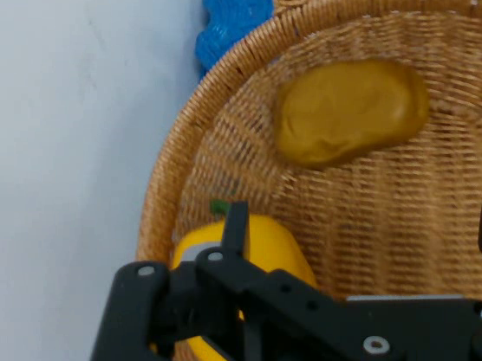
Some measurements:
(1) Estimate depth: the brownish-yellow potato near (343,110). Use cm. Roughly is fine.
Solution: The camera is 29 centimeters from the brownish-yellow potato near (343,110).
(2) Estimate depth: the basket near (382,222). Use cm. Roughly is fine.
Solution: The camera is 30 centimeters from the basket near (382,222).
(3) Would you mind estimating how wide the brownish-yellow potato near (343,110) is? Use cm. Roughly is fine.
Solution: The brownish-yellow potato near (343,110): about 5 centimeters.
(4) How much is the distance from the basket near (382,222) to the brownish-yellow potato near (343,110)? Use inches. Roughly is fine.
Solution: That's roughly 3 inches.
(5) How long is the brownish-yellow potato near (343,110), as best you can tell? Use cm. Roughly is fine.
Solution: I'd guess 9 centimeters.
